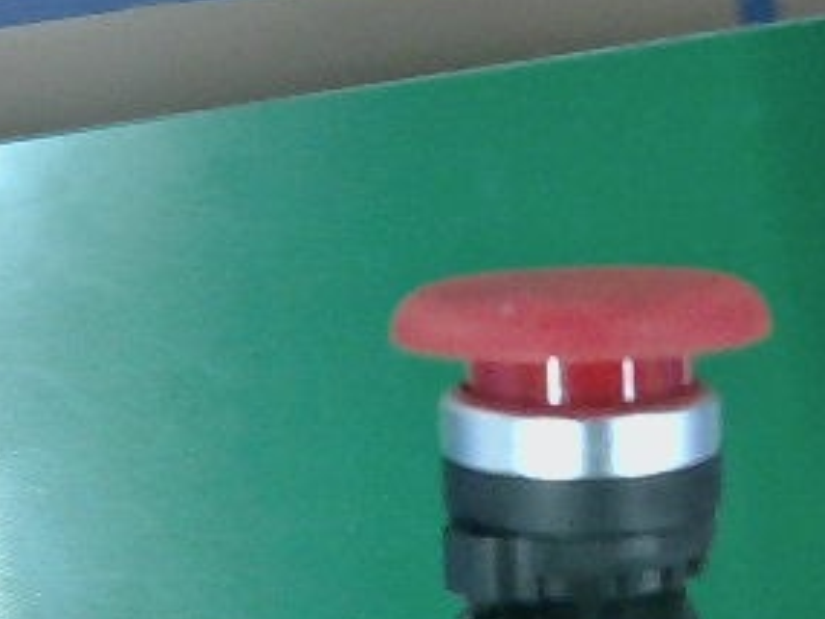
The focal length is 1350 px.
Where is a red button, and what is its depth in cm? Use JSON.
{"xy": [548, 336], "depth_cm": 13.8}
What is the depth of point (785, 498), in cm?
28.7
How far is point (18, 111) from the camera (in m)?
0.355
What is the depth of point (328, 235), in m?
0.287
